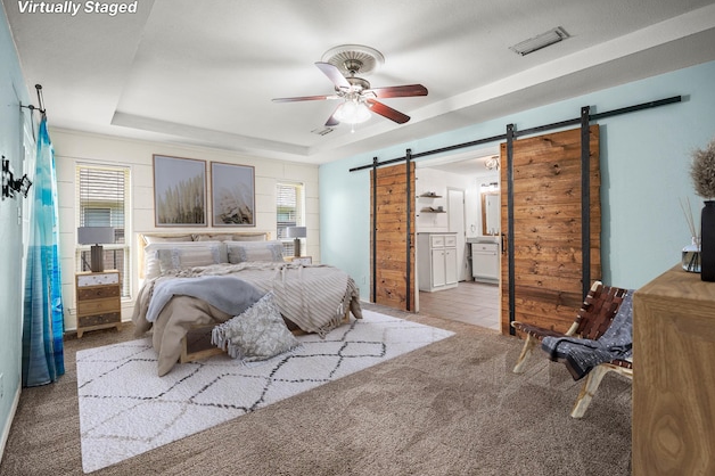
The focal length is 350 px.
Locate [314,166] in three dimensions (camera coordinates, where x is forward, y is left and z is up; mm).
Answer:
(6983, 851, 1422)

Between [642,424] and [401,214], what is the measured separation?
4424 mm

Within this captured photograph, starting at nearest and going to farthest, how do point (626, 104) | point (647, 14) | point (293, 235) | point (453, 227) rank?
point (647, 14), point (626, 104), point (293, 235), point (453, 227)

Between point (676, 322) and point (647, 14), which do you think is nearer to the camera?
point (676, 322)

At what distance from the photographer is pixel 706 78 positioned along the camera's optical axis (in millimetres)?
2852

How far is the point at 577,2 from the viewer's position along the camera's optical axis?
2.36 metres

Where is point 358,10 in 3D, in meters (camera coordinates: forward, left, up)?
(2.38, 0.00, 1.55)

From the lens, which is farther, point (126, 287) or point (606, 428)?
point (126, 287)

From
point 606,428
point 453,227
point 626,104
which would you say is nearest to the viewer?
point 606,428

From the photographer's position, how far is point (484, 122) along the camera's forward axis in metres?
4.34

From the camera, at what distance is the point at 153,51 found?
9.39 ft

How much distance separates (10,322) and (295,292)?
2278 mm

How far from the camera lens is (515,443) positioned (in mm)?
1961

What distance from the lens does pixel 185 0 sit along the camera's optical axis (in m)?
2.24

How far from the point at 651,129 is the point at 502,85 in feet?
4.40

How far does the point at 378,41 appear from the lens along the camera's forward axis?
9.13ft

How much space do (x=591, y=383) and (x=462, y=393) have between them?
2.68ft

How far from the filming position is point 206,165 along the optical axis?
5.54 meters

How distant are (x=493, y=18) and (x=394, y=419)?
284 centimetres

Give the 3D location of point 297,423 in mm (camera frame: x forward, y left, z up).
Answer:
(2183, 373, -1155)

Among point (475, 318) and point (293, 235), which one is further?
point (293, 235)

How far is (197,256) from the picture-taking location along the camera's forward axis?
464 cm

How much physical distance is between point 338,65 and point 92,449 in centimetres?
320
